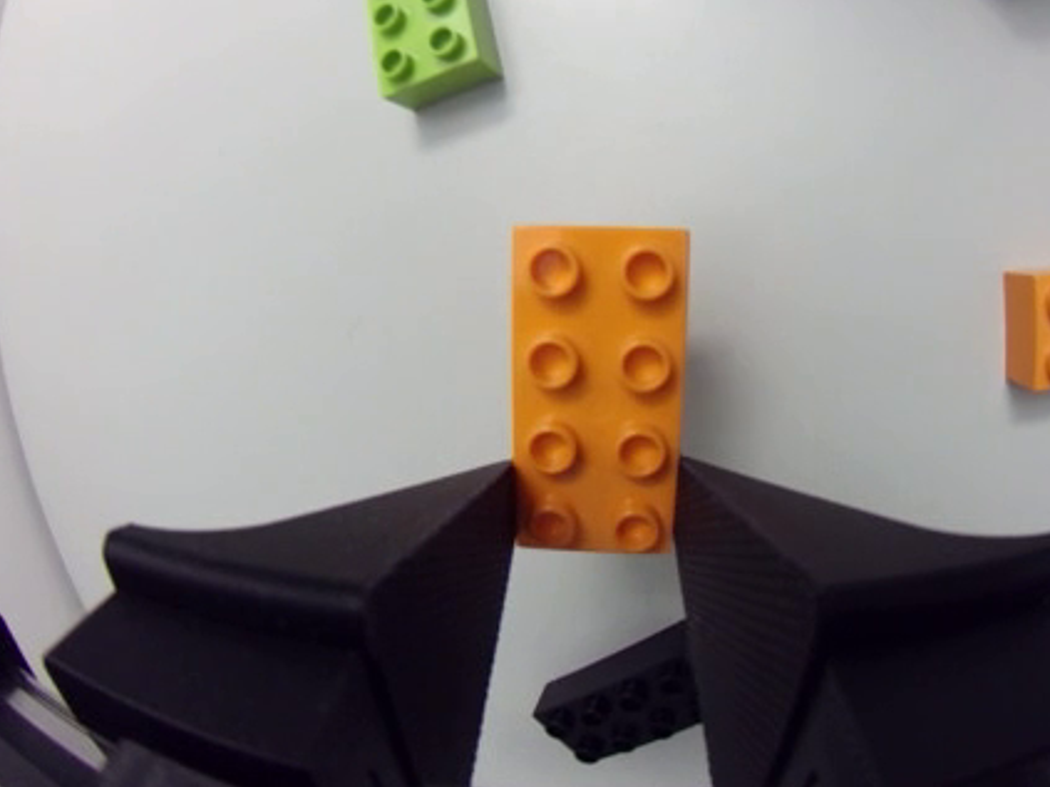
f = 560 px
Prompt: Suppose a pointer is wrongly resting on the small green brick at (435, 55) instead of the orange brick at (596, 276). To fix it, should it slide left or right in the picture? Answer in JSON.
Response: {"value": "right"}

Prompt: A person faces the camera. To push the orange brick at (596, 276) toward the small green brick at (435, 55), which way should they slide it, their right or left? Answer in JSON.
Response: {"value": "right"}

